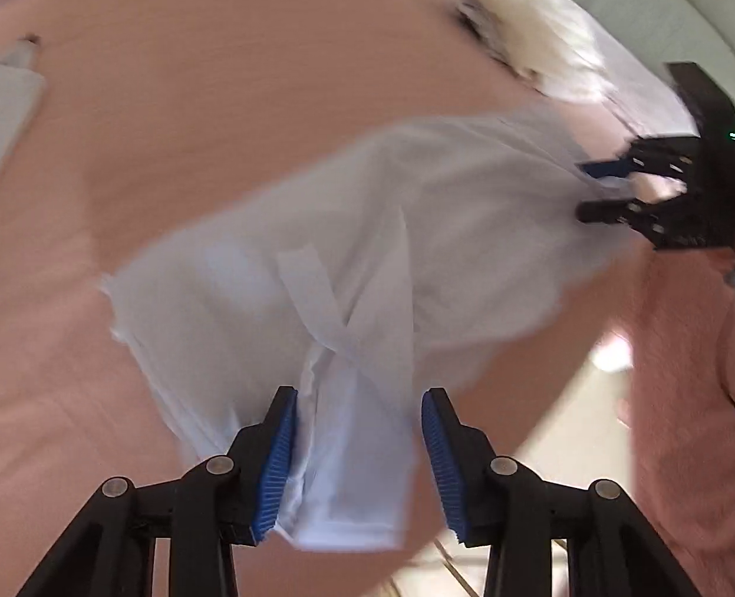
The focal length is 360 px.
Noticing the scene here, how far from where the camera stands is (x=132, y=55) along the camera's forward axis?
20.7cm

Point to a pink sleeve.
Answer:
(719, 429)

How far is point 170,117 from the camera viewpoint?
0.19 m

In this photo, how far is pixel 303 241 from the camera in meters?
0.18

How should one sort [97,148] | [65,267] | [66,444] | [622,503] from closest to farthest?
[622,503] → [66,444] → [65,267] → [97,148]

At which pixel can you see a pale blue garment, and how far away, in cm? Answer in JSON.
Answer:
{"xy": [365, 253], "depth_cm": 18.2}

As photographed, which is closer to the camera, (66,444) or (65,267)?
(66,444)

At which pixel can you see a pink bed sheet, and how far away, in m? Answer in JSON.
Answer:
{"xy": [259, 93], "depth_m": 0.225}

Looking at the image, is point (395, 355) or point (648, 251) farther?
point (648, 251)

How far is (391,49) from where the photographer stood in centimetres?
30.5

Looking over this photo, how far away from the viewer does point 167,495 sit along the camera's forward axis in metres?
0.07

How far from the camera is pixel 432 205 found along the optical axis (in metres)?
0.21

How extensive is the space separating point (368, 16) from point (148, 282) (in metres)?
0.38

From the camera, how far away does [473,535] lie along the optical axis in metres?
0.06

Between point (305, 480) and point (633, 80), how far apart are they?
2.783 ft

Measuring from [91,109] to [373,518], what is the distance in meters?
0.31

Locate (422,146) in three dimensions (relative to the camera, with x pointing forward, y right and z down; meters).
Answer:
(0.225, 0.037, -0.101)

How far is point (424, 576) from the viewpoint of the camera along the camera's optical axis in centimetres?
13.9

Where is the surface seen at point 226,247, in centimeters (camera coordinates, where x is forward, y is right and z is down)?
(16.9, -6.9, -2.5)

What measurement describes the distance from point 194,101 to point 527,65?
1.240ft
